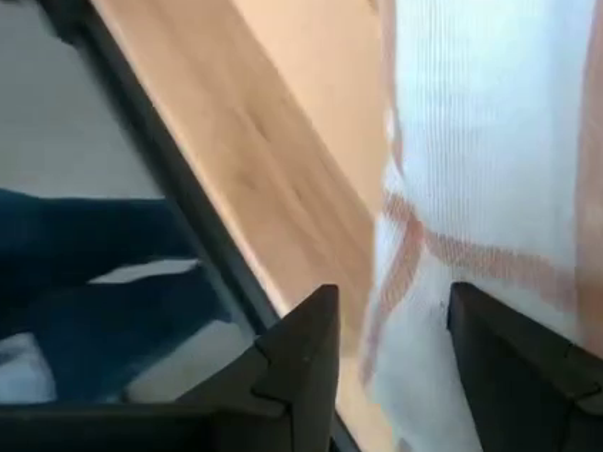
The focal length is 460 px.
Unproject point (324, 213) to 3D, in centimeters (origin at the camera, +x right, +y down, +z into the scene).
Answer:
(0.8, -0.4, 14.7)

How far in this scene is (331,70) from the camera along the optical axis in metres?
0.14

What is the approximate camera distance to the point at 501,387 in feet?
0.24

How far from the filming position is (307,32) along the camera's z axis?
0.14 meters

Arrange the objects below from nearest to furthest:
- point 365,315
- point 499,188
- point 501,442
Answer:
point 501,442, point 499,188, point 365,315

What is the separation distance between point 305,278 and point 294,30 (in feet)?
0.26

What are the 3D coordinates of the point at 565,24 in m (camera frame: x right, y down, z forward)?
(0.056, -0.043, 0.092)

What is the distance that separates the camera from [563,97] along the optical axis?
9.4 centimetres

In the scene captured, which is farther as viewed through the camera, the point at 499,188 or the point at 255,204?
the point at 255,204

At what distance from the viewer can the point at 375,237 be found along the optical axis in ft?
0.42

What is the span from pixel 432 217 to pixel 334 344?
4.4cm

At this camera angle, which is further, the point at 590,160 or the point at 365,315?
the point at 365,315

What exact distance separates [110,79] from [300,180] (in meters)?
0.10

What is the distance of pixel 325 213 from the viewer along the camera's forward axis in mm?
147

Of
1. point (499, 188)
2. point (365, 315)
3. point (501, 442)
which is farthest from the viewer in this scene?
point (365, 315)

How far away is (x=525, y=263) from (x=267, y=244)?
8.7 centimetres

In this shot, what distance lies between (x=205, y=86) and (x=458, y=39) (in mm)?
94

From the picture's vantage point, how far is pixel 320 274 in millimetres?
152

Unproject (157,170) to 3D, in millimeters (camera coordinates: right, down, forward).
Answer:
(-55, -21, 185)

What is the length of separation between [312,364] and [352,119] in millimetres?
86

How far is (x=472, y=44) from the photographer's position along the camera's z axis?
10.1 centimetres

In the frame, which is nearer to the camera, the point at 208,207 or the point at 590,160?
the point at 590,160

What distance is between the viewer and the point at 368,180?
0.448ft
